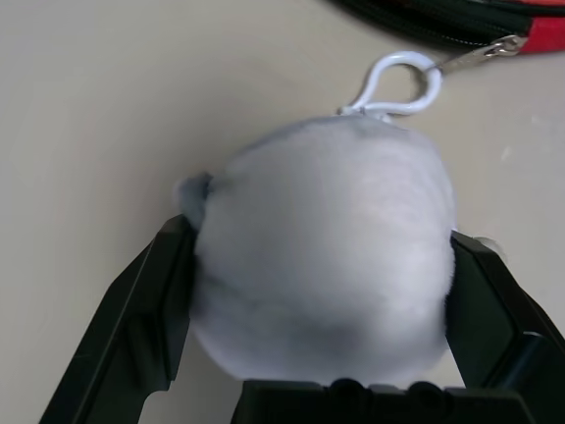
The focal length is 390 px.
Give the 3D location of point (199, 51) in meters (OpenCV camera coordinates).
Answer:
(-0.033, -0.064, 0.155)

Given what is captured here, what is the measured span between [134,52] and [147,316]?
4.71 inches

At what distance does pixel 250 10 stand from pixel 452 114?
0.09 m

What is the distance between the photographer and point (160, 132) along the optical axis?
15.5 cm

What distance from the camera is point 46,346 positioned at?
6.26 inches

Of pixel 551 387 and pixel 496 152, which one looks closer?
pixel 551 387

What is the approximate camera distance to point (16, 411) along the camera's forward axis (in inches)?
6.30

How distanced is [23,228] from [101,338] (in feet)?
0.37

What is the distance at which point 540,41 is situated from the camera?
153 mm

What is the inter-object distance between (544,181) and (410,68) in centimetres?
7.2

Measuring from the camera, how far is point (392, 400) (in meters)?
0.06

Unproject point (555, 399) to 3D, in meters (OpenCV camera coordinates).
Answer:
(0.052, 0.035, 0.072)

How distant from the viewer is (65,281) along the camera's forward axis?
0.518ft

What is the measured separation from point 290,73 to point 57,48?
0.10m

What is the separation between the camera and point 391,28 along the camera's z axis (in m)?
0.15

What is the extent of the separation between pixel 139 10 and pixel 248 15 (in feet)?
0.14

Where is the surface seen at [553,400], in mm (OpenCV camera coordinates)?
(51, 36, 73)

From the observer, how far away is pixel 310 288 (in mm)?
91

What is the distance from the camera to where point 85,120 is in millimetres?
157
